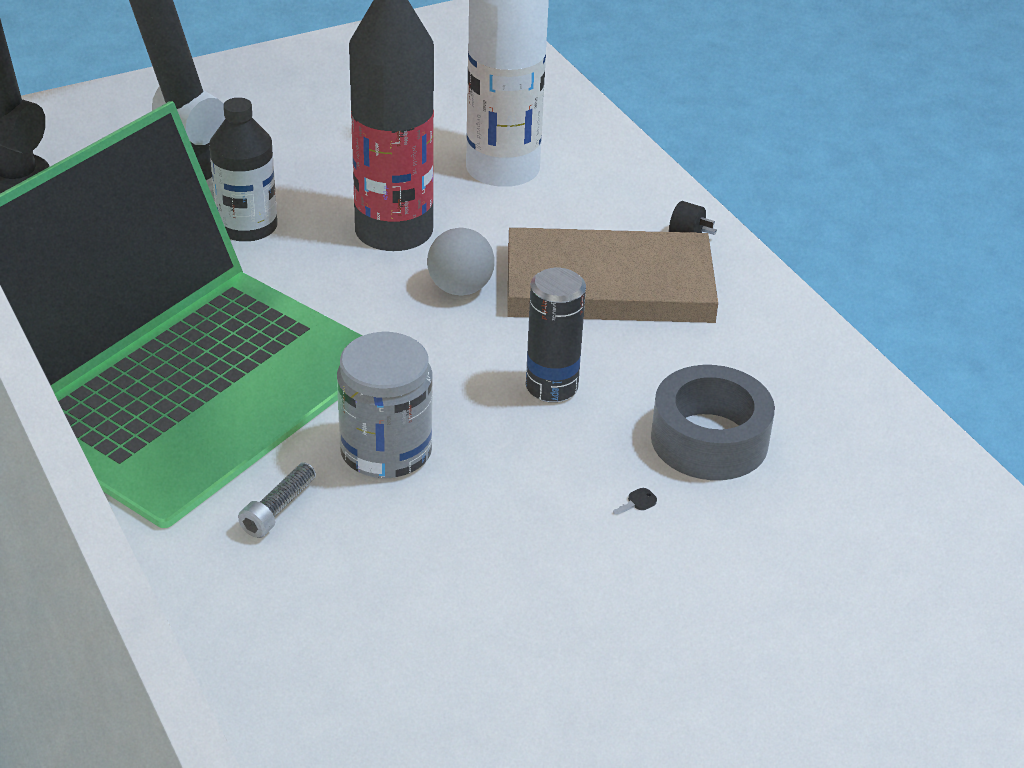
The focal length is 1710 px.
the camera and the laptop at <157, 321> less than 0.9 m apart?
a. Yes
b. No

b

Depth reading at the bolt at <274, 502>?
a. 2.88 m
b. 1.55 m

b

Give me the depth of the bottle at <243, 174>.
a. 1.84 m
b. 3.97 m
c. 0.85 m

a

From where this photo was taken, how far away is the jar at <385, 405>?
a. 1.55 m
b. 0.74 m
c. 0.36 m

a

